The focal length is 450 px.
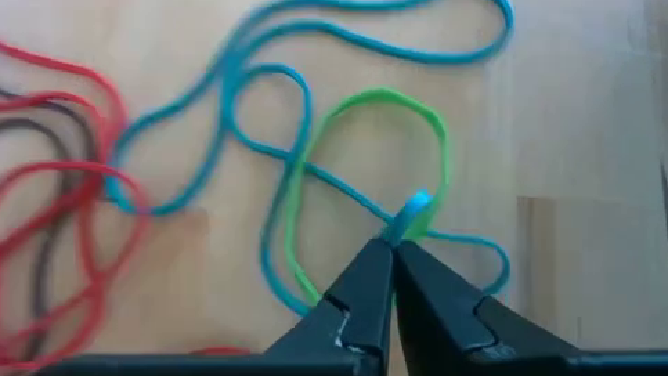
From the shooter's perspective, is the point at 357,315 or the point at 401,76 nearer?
the point at 357,315

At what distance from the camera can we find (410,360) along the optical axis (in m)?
0.090

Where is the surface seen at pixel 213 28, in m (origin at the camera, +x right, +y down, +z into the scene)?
(-0.039, -0.052, 0.147)

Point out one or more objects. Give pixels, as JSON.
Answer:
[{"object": "blue rubber band", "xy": [332, 24]}]

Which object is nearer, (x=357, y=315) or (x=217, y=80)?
(x=357, y=315)

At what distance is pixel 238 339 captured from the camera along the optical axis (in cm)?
12.1

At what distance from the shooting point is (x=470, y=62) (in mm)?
141

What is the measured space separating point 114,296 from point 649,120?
166 millimetres

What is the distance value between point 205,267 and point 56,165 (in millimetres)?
50

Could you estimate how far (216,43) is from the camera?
0.146 meters

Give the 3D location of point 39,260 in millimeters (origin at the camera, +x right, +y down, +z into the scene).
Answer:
(-82, 20, 128)

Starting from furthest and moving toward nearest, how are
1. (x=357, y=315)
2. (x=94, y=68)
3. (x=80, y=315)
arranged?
(x=94, y=68), (x=80, y=315), (x=357, y=315)

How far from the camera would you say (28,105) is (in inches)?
5.57

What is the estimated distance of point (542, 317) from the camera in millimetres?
119

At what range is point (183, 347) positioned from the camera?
0.397 ft

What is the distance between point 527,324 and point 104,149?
0.408 ft

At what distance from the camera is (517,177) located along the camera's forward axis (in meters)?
0.130

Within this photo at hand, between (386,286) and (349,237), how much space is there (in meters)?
0.049
